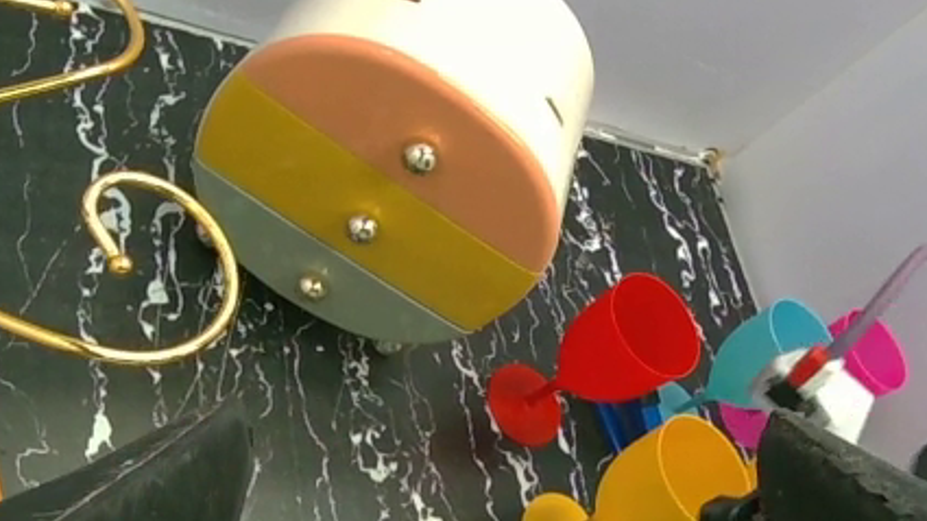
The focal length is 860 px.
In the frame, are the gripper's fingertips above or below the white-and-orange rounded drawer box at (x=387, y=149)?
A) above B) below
B

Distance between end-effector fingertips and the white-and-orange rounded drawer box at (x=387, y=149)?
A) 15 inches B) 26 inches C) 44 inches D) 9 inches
A

